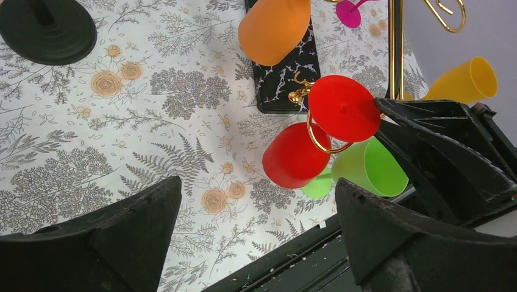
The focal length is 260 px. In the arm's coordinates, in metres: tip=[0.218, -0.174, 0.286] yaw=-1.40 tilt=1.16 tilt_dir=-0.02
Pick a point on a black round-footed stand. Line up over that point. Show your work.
Black round-footed stand: at (47, 27)
Going straight down, the gripper lands at: (185, 201)
Offset right in the image ≈ -0.202 m
Offset up in the image ≈ 0.229 m
Image right, in the arm's axes = (cos(yaw), sin(yaw)) = (cos(-1.40), sin(-1.40)) = (0.170, -0.985)
Image up, in the arm's axes = (-sin(yaw), cos(yaw)) = (0.985, 0.170)
Move = offset right · image right + offset up · image up = -0.202 · (0.170, -0.985) + 0.229 · (0.985, 0.170) = (0.191, 0.238) m
Target = tip + move = (0.218, -0.174) + (0.191, 0.238) = (0.409, 0.064) m
Distance to move = √(0.191² + 0.238²) = 0.305 m
Lined up before moving (within 0.02 m)? 0.305 ≥ 0.02, so no
